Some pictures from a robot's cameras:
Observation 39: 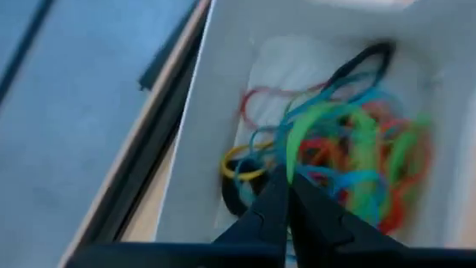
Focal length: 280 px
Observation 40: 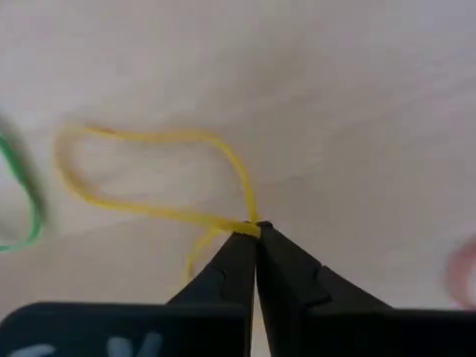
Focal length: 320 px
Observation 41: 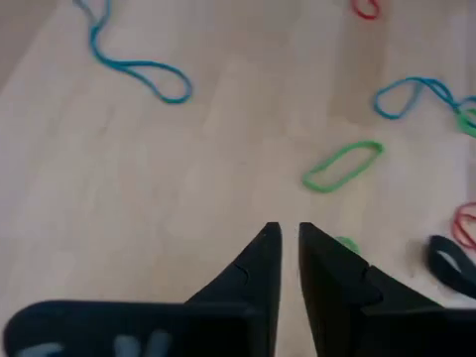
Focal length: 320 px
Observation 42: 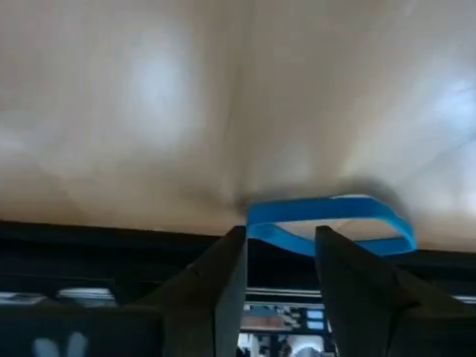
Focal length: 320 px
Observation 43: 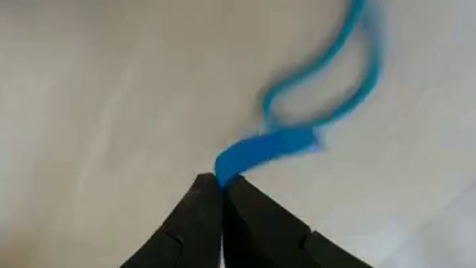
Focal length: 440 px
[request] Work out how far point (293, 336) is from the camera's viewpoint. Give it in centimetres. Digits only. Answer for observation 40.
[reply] 6.6
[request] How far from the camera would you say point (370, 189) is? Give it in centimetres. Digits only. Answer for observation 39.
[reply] 15.6
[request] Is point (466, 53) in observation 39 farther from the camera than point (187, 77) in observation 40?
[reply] Yep.
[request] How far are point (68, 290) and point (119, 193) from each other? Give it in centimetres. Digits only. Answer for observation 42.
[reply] 6.1
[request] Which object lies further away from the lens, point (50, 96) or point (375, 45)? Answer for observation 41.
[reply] point (375, 45)
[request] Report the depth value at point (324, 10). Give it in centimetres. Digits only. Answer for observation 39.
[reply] 16.5
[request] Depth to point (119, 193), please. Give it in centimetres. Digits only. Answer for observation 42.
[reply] 8.9
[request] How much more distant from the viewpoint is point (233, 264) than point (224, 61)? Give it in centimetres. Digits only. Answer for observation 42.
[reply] 2.8
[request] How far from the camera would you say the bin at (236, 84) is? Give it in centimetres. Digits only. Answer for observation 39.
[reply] 18.4
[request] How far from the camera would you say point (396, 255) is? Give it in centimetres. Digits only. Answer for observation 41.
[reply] 24.2
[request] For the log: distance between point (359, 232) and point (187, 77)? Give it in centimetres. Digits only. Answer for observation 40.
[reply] 8.9
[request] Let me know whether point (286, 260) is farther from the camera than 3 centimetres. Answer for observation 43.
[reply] Yep.
